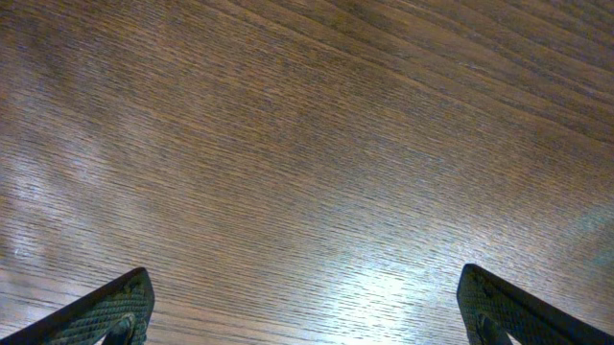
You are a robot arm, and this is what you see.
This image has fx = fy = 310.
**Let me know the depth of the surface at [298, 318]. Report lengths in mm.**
166 millimetres

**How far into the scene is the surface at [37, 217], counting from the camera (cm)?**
14.1 centimetres

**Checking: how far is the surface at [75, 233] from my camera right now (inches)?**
5.7 inches

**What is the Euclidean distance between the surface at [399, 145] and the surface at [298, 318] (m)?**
0.105 metres

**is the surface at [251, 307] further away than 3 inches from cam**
Yes

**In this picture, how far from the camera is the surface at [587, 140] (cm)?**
13.7 centimetres

